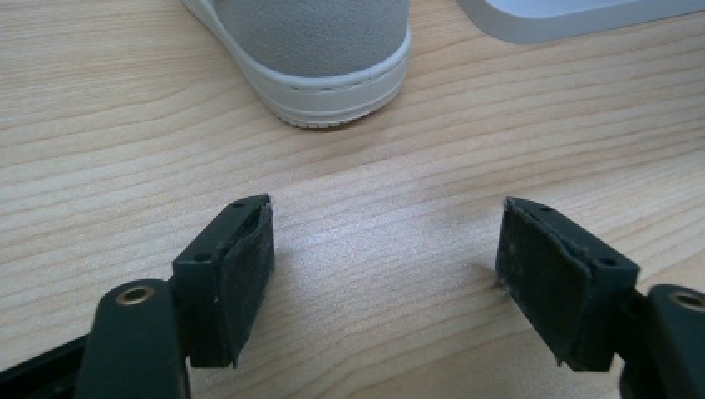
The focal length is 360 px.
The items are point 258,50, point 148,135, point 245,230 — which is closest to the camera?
point 245,230

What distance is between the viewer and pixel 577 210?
11.8cm

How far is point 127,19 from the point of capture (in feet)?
0.535

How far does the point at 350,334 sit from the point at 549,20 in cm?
15.4

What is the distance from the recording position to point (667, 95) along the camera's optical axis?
0.477 ft

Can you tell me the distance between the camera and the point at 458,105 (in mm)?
140

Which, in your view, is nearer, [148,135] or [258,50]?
[258,50]

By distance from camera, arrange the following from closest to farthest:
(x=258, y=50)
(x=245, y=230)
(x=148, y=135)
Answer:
1. (x=245, y=230)
2. (x=258, y=50)
3. (x=148, y=135)

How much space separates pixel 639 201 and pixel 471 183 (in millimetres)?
56

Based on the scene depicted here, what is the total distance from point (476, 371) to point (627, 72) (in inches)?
5.62

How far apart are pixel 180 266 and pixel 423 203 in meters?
0.077

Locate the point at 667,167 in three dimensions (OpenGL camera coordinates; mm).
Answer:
(112, 12, -127)

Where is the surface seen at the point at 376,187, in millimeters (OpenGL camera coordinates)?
(8, 4, -121)

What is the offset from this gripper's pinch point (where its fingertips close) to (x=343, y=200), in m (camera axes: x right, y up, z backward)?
(-0.013, 0.007, -0.005)

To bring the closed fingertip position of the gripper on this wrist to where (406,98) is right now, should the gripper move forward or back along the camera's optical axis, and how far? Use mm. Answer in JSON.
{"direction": "forward", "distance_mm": 28}

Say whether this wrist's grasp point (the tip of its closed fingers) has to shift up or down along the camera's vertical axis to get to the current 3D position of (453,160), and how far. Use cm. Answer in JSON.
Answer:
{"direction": "up", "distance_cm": 2.1}

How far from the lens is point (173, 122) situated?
0.133 m

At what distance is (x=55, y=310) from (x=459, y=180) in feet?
0.415

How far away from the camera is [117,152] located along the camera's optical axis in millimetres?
126

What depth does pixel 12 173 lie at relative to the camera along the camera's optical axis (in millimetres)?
120

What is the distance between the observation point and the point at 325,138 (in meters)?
0.131

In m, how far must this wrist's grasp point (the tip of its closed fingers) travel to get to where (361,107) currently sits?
0.041

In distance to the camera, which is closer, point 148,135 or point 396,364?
point 396,364

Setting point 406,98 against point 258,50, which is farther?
point 406,98

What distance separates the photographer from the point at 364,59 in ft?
0.362

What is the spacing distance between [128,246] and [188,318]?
0.192ft

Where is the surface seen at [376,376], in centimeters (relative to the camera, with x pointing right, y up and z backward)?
(0.6, -4.5, -9.2)
